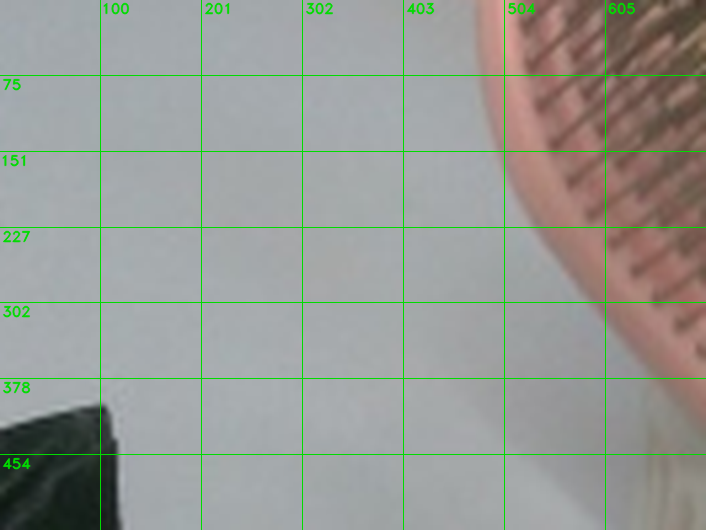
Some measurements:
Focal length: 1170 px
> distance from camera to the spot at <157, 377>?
Maybe 32cm.
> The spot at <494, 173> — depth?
Approximately 39cm.
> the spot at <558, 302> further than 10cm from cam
yes
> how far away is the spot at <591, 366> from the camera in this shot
The spot at <591, 366> sits about 32cm away.
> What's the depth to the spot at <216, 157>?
40cm or so.
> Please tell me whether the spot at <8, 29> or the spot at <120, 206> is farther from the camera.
The spot at <8, 29> is deeper.
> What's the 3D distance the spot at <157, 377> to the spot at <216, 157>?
Looks like 10cm.
